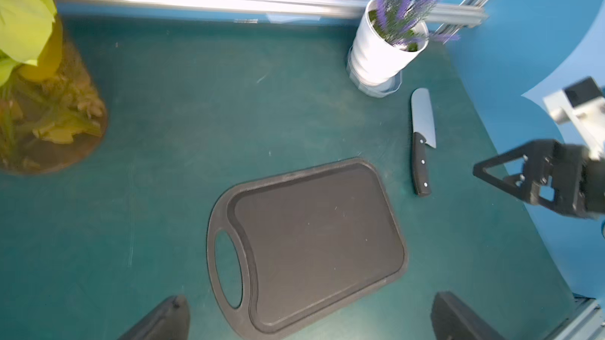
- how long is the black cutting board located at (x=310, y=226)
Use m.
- Somewhere around 0.304 m.
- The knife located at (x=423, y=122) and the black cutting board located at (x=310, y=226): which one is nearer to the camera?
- The black cutting board is nearer the lens.
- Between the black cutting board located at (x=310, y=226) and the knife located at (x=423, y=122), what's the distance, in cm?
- They're about 33.5 cm apart.
